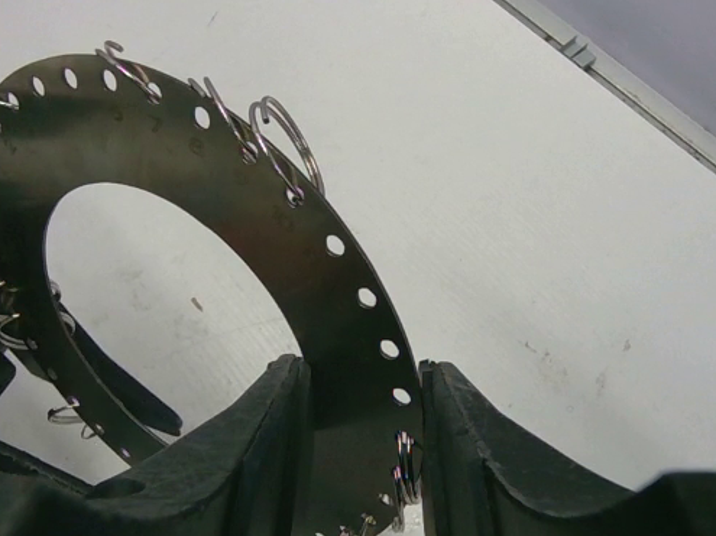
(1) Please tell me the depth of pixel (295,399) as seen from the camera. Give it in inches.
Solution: 4.4 inches.
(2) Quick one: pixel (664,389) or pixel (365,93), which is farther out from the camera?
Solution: Pixel (365,93).
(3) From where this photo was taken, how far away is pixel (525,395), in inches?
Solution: 16.0 inches.
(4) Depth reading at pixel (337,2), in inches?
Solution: 21.6 inches.
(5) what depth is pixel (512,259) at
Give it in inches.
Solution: 17.6 inches.
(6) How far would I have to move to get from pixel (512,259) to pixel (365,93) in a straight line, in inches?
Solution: 7.1 inches.
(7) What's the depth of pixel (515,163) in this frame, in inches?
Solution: 18.8 inches.
